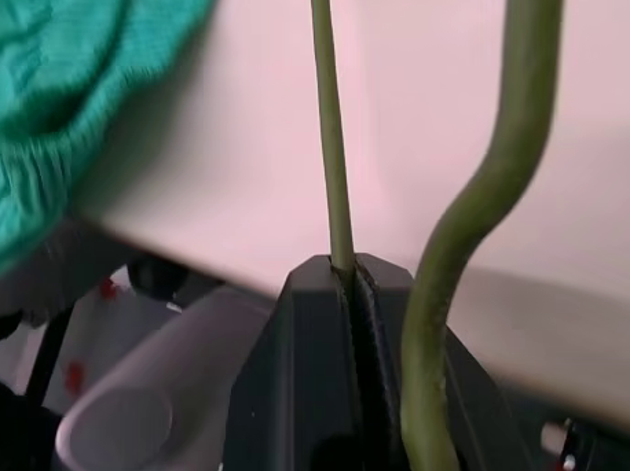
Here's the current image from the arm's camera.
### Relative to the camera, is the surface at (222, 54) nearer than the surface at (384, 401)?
no

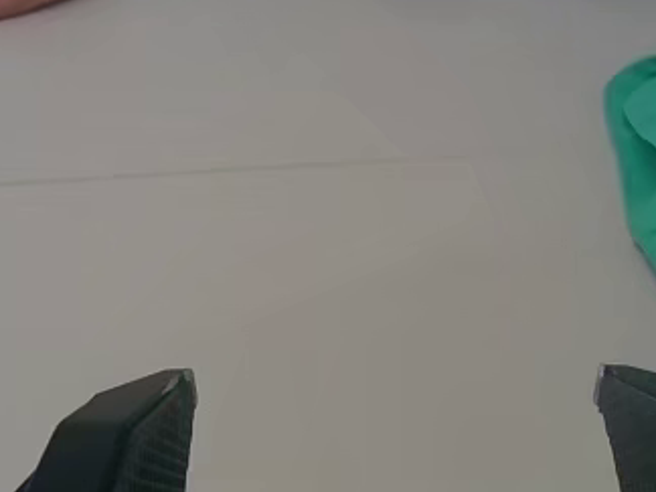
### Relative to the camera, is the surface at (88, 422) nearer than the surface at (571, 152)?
yes

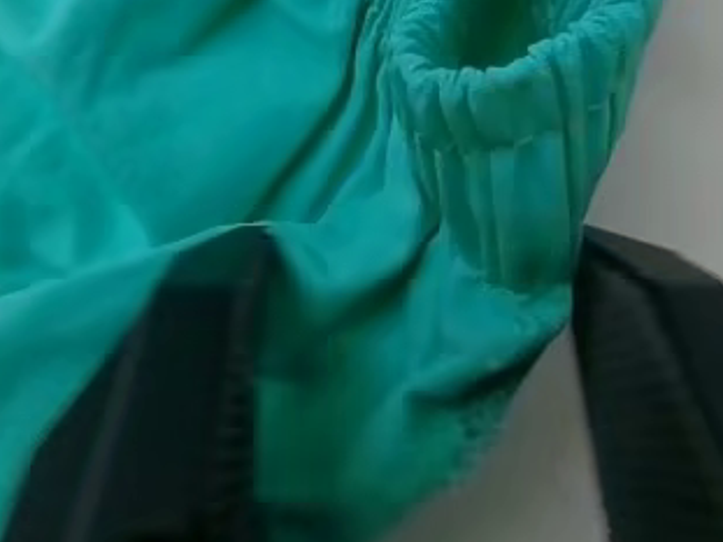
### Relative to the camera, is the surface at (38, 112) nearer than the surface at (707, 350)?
no

